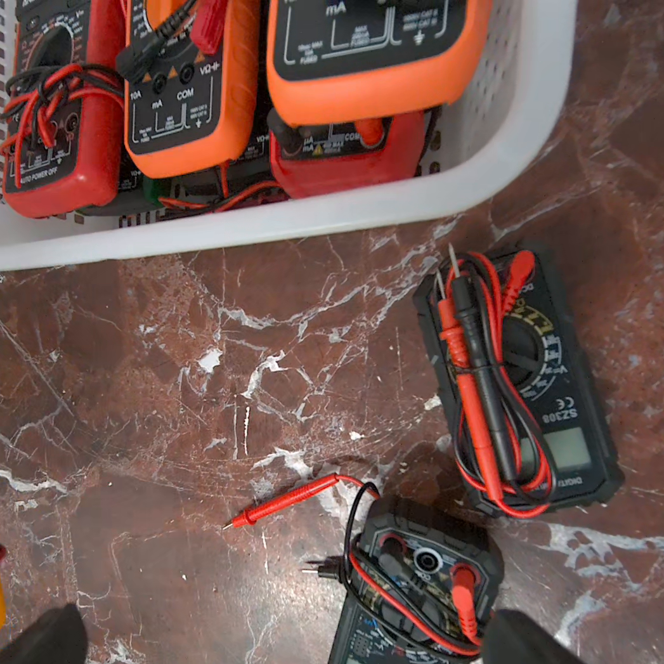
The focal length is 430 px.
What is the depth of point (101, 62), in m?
0.253
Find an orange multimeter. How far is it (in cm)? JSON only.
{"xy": [364, 59], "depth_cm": 14.4}
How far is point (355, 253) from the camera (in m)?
0.264
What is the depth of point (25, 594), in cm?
41.8
